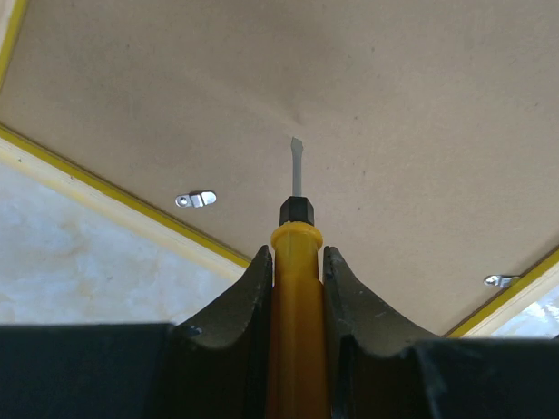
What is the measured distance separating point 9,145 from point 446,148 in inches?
9.01

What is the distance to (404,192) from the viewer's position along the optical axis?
0.22m

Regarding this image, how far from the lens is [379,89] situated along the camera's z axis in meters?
0.19

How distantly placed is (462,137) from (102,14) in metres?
0.18

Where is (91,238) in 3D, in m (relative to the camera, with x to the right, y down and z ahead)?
(-0.120, 0.019, 0.257)

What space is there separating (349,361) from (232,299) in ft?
0.12

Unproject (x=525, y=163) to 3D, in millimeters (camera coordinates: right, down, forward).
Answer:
(135, -25, 206)

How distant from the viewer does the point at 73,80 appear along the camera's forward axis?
0.644ft

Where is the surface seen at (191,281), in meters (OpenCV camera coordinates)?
(-0.060, 0.049, 0.272)

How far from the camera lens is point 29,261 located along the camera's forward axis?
0.27 meters

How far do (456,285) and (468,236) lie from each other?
0.04 meters

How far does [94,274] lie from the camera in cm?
27.3

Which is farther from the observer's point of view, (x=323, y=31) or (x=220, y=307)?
(x=323, y=31)

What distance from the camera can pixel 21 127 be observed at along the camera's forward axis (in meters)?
0.21

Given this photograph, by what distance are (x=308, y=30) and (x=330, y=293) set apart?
0.13 m

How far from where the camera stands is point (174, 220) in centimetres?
23.9

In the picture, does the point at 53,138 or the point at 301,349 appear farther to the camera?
the point at 53,138

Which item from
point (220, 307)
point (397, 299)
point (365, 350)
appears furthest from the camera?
point (397, 299)

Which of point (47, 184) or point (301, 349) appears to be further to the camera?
point (47, 184)

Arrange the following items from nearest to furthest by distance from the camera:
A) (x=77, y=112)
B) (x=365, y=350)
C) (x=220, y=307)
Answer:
(x=365, y=350), (x=220, y=307), (x=77, y=112)

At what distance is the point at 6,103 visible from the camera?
8.04 inches

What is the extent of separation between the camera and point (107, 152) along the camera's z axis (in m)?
0.22

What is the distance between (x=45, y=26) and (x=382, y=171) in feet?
0.58
